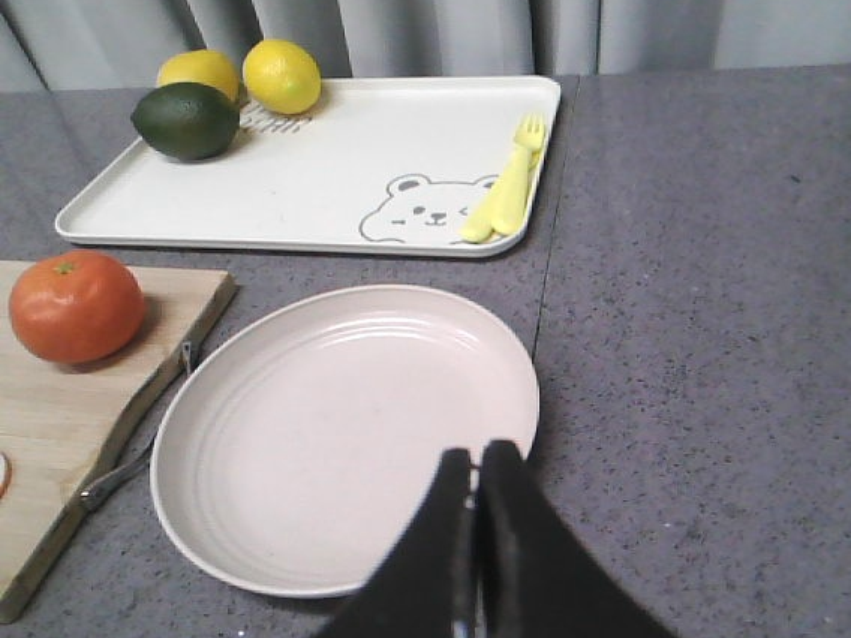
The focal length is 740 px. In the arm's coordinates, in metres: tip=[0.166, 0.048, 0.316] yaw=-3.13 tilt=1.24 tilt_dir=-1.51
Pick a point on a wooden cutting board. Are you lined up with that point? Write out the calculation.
Wooden cutting board: pixel (68, 420)
Where the gripper would land if lowered vertically: below the image
Gap right in the image ≈ -0.264 m
Gap up in the image ≈ 0.205 m
Image right, in the arm's axes = (cos(yaw), sin(yaw)) = (cos(-3.13), sin(-3.13)) = (-1.000, -0.012)
Image up, in the arm's axes = (-sin(yaw), cos(yaw)) = (0.012, -1.000)
Move = gap right * image right + gap up * image up = -0.264 * (-1.000, -0.012) + 0.205 * (0.012, -1.000) = (0.266, -0.202) m
Goal = tip + move = (0.166, 0.048) + (0.266, -0.202) = (0.432, -0.154) m
Length of the move = sqrt(0.266^2 + (-0.202)^2) = 0.334 m
Lined up (within 0.02 m)? 0.334 >= 0.02, so no
